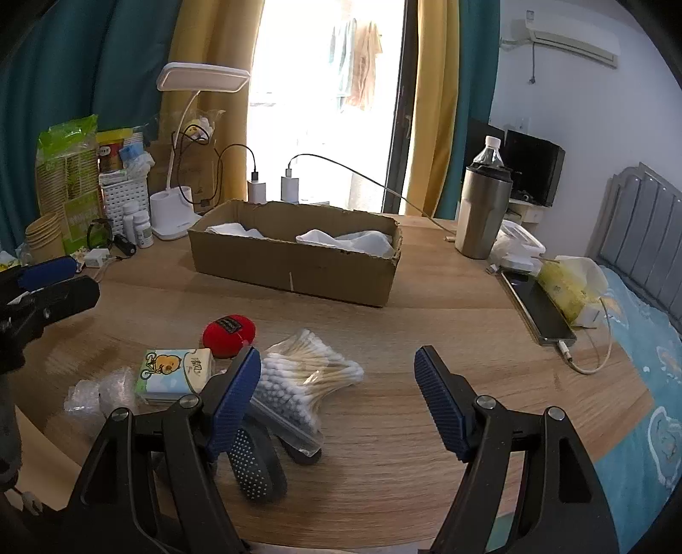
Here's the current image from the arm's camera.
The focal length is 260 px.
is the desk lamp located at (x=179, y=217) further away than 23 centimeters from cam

yes

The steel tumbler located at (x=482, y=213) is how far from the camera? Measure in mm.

I'd say 382 millimeters.

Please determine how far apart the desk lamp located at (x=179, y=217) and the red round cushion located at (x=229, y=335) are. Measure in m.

About 0.359 meters, straight-line.

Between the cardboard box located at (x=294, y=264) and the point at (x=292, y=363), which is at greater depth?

The cardboard box located at (x=294, y=264) is the farther one.

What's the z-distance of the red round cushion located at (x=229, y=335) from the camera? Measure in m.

0.210 meters.

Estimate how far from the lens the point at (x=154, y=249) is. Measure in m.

0.376 meters or so.

